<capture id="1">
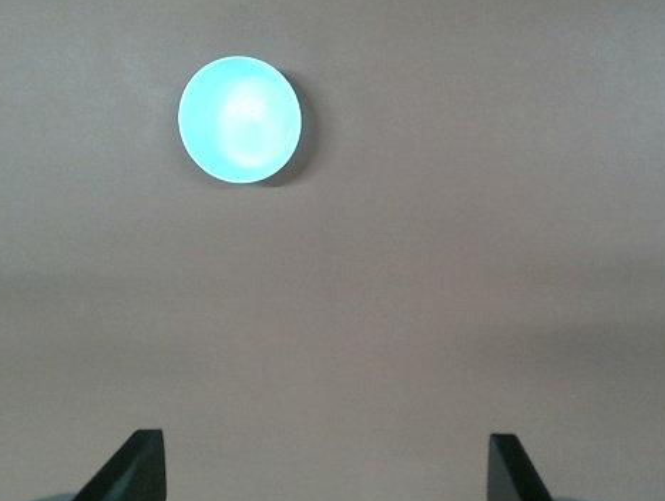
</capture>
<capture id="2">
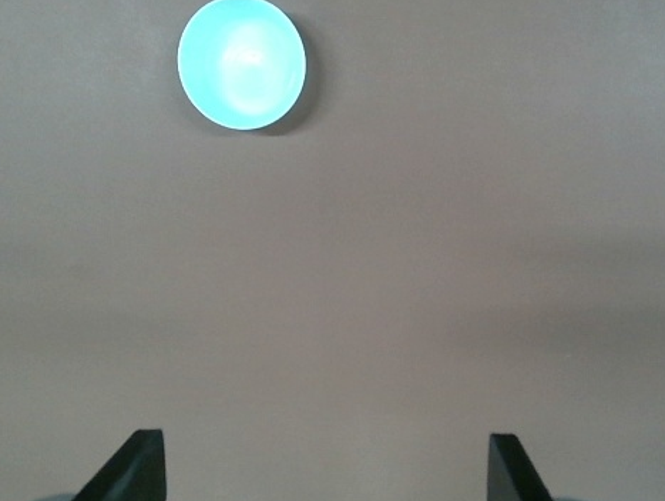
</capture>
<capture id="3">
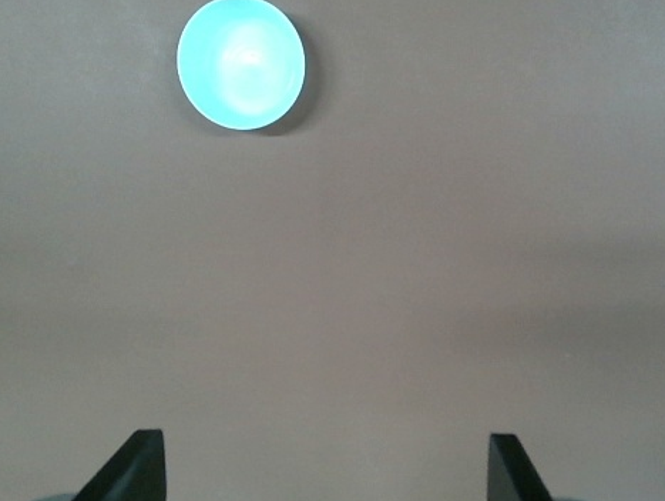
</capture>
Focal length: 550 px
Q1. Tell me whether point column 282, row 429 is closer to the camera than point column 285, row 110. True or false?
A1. false

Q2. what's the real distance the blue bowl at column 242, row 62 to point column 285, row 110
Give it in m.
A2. 0.072 m

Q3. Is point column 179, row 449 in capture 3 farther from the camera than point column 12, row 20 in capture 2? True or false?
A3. true

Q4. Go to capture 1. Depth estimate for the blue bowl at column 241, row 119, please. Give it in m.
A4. 0.570 m

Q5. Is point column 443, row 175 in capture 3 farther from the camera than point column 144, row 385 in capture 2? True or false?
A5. false

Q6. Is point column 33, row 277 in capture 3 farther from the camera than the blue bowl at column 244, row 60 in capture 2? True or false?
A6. true

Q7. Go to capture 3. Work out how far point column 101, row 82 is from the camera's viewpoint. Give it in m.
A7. 0.576 m

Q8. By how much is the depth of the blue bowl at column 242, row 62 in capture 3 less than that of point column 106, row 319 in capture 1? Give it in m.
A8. 0.089 m

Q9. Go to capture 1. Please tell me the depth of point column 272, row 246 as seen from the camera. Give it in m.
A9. 0.601 m

